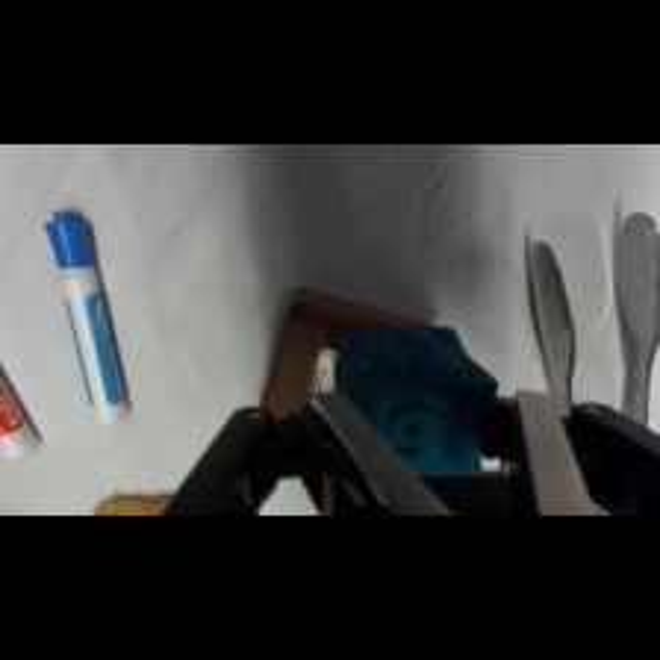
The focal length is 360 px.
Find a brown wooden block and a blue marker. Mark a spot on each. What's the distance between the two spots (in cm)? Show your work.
Brown wooden block: at (302, 343), depth ≈ 17.8 cm
Blue marker: at (83, 325), depth ≈ 19.7 cm
Difference in the image plane ≈ 12.3 cm
Depth difference = 19.7 − 17.8 = 1.9 cm
Distance = √(difference in the image plane² + depth difference²) = √(12.3² + 1.9²) = 12.4 cm
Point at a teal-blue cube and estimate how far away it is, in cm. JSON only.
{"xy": [419, 390], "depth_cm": 11.6}
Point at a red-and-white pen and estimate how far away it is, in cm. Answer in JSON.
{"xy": [13, 416], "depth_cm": 21.9}
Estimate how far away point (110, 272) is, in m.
0.20
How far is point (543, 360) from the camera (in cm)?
22.8
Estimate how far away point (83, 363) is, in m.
0.20
